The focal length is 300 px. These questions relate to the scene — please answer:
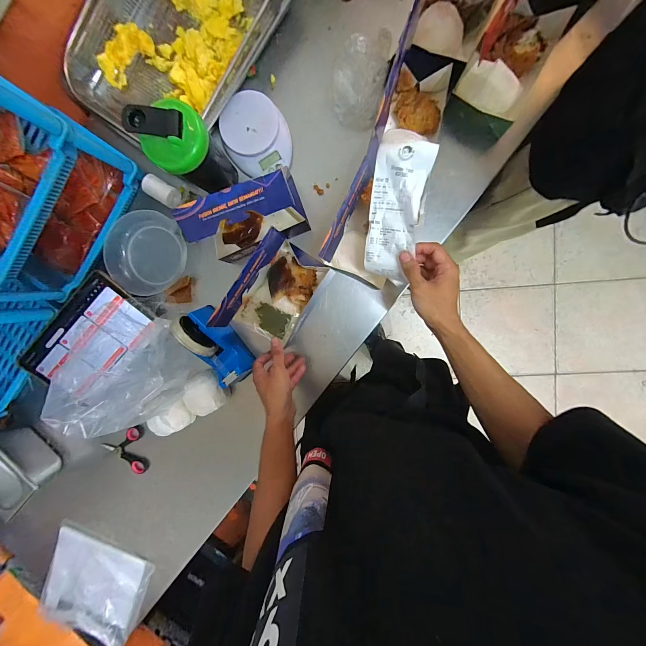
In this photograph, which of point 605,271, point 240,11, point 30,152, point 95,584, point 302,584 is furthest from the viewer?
point 605,271

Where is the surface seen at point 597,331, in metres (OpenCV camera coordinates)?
(1.178, 0.037, 1.282)

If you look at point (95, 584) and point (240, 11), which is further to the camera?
point (95, 584)

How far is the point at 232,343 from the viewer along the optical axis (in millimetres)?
575

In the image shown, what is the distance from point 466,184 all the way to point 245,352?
0.51 m

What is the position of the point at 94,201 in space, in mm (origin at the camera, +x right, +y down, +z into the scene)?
(-442, -235, 578)

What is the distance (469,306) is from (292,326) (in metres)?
1.06

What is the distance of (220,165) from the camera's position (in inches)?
20.16

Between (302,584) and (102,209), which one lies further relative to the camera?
(102,209)

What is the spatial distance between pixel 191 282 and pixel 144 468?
1.364ft

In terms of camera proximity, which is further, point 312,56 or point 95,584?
point 95,584

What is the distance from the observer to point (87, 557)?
26.03 inches

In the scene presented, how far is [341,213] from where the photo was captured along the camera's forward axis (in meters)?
0.41

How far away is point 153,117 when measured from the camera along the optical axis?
15.23 inches

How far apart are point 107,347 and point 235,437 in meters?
0.40

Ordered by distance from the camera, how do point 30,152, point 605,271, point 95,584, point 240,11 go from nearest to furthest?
point 30,152
point 240,11
point 95,584
point 605,271

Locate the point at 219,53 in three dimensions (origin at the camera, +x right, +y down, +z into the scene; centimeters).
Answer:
(-18.4, -48.0, 53.2)

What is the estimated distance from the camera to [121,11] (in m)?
0.53

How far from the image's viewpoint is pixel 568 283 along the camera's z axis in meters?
1.27

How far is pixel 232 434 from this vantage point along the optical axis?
32.45 inches

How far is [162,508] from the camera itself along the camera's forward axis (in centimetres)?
68.5

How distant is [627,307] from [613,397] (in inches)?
15.25

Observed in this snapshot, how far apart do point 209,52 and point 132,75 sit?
157 mm
